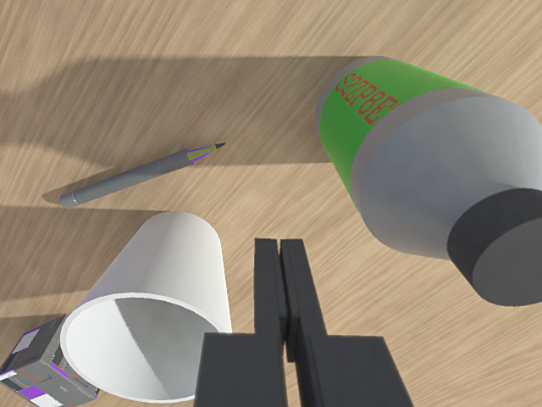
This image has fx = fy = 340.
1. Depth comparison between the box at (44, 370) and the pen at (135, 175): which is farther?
the box
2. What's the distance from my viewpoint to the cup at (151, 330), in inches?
8.8in
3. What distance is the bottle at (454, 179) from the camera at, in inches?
4.0in
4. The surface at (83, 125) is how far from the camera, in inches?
7.8in
